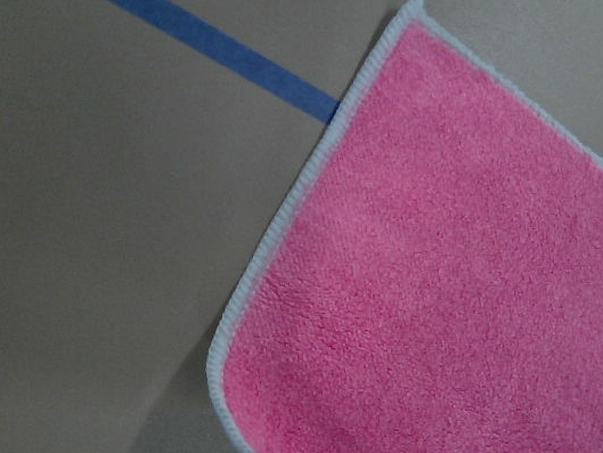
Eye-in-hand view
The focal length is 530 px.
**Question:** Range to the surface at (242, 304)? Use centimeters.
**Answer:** 19 centimeters.

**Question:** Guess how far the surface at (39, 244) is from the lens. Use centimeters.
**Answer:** 17 centimeters.

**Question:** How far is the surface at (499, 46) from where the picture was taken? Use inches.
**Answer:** 9 inches.

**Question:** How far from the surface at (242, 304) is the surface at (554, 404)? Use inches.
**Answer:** 6 inches.

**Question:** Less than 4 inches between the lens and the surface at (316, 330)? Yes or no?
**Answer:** No.

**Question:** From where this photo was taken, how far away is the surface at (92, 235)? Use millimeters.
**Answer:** 177 millimeters.

